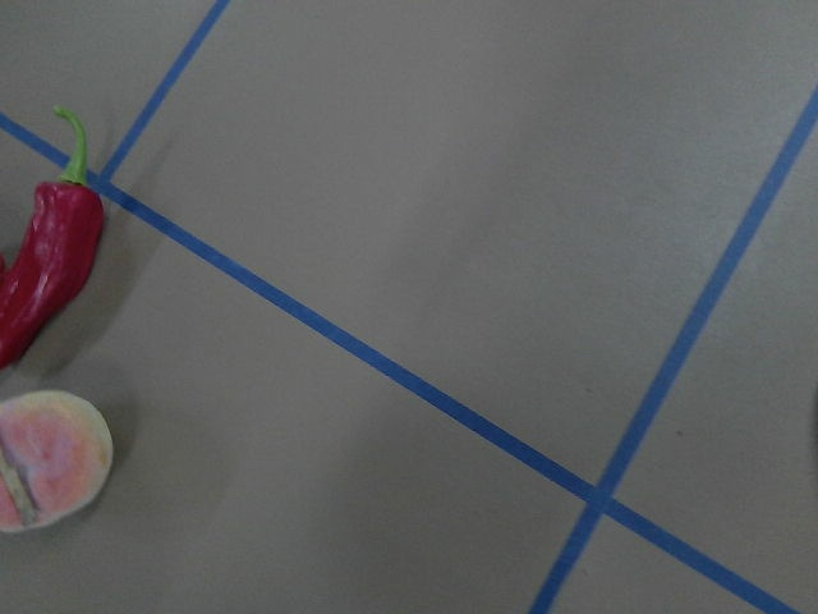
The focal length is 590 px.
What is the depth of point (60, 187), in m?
0.403
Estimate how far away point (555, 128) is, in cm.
39.0
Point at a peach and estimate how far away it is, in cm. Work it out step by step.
Pixel: (55, 435)
Edge pixels: (56, 392), (56, 519)
Span in pixels = 519 - 392 = 127 px
Actual span ~ 7.7 cm
Distance from the camera = focal length * actual span / span in pixels = 590 * 7.7 / 127 = 35.8 cm
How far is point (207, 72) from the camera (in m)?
0.439
